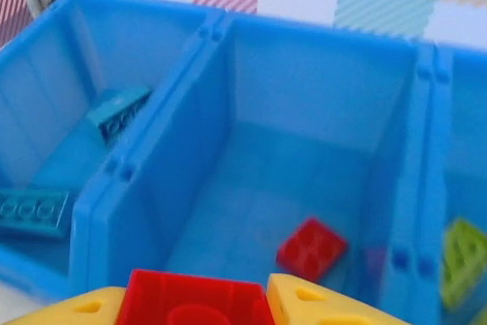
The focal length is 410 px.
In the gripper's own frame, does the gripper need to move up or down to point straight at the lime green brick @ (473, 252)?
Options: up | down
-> down
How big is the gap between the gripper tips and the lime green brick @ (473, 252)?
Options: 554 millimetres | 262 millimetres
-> 262 millimetres
